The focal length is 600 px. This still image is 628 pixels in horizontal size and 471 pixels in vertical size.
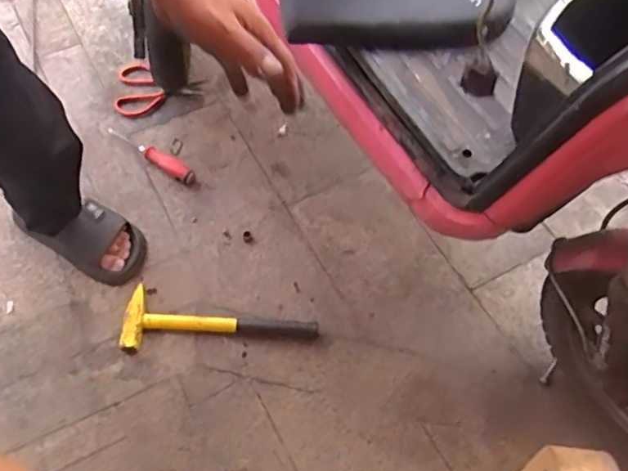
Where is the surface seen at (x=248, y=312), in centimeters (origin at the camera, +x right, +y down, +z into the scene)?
(-10.8, 12.7, 98.2)

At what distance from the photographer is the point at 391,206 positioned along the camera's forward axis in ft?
3.552

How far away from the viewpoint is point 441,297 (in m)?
1.021

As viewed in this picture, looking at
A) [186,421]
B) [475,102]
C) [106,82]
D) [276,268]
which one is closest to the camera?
[475,102]

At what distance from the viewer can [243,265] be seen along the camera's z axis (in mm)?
1024

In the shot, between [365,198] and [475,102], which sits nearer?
[475,102]

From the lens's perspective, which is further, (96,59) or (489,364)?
(96,59)

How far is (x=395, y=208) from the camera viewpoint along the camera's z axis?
3.543ft

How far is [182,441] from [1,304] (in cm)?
38.5

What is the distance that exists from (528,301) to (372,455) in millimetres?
379

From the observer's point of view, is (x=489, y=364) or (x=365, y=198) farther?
(x=365, y=198)

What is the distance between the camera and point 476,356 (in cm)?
97.6

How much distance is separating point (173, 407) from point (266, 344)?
16.9 centimetres

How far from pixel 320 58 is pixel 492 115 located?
24.9 cm

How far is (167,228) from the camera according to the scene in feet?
3.472

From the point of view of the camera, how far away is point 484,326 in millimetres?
997

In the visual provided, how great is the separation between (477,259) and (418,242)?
0.106 m

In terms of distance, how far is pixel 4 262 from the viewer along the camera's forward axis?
1017 mm

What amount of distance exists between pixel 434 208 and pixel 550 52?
287 mm

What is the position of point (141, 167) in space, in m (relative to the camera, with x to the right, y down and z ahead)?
(-0.323, -0.127, 1.113)

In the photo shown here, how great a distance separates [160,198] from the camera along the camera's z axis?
108.5cm

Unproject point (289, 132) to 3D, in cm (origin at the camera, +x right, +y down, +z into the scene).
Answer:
(-4.9, -20.2, 116.8)

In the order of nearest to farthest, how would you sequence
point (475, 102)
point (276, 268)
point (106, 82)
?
point (475, 102) < point (276, 268) < point (106, 82)
